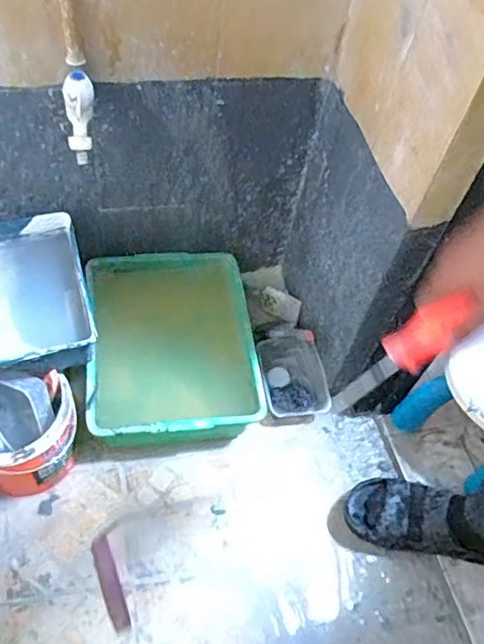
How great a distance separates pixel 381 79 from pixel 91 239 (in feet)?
2.018

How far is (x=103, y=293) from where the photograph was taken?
1.128 meters

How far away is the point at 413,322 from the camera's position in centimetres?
52.4

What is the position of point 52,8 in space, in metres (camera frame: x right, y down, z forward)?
(-0.268, -0.442, 0.770)

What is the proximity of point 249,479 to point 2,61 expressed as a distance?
79.9 centimetres

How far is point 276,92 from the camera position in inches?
37.77

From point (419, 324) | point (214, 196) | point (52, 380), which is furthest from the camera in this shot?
point (214, 196)

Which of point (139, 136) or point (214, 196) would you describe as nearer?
point (139, 136)

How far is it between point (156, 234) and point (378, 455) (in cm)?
62.4

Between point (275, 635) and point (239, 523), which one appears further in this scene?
point (239, 523)

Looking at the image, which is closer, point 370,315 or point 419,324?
point 419,324

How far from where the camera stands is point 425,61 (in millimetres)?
690

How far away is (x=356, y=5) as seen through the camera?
2.769ft

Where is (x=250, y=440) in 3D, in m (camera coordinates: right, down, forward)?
(0.015, 0.229, 1.083)

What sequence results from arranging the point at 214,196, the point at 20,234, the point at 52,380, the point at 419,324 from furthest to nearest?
the point at 214,196, the point at 20,234, the point at 52,380, the point at 419,324

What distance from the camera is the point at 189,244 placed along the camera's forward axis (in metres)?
1.192

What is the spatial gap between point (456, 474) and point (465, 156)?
64.3 cm

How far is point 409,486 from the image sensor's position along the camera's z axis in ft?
3.233

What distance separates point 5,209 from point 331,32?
2.085 feet

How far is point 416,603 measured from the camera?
949 mm

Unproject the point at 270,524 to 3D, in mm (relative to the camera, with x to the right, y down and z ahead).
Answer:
(49, 363, 1004)

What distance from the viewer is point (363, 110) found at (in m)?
0.863

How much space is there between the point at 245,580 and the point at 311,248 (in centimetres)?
62.0
